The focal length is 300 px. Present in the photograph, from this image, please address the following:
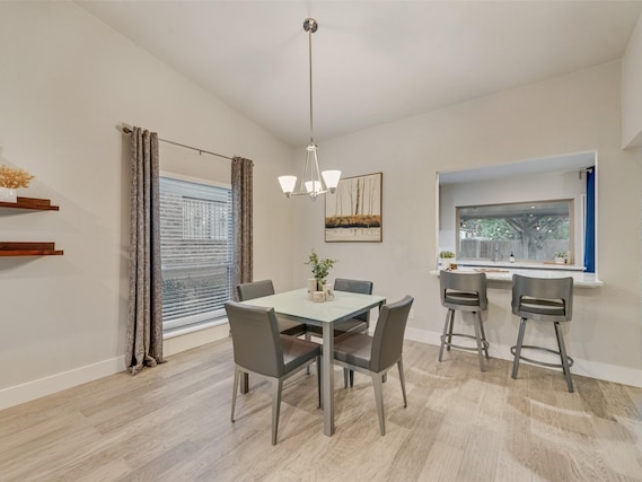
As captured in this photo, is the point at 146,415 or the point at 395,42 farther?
the point at 395,42

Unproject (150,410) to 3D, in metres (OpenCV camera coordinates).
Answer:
(-1.34, 1.33, 2.34)

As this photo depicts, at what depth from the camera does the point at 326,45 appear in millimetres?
2866

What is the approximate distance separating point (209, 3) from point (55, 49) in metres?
1.41

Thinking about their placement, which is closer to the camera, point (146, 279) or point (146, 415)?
point (146, 415)

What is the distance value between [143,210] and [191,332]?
1.55 meters

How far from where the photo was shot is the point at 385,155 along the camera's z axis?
4.15 metres

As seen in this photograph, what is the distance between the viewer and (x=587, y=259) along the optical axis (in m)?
3.86

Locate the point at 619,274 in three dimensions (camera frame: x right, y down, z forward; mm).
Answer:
(2702, 306, 2742)

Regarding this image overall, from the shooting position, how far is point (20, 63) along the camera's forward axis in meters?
2.44

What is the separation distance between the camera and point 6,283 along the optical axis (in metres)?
2.39

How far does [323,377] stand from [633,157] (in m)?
3.28

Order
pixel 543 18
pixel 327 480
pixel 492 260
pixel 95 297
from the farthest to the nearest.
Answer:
pixel 492 260
pixel 95 297
pixel 543 18
pixel 327 480

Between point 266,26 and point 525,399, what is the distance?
3.91 metres

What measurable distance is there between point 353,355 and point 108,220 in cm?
268

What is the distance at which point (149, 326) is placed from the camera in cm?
313

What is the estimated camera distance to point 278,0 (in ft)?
8.09

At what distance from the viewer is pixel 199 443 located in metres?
1.97

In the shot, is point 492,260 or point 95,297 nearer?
point 95,297

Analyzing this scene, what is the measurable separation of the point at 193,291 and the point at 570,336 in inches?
163

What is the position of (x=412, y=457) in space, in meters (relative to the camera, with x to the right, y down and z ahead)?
(0.55, 1.32, 1.83)

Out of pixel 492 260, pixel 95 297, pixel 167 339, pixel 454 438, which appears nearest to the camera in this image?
pixel 454 438

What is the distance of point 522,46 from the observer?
266 centimetres
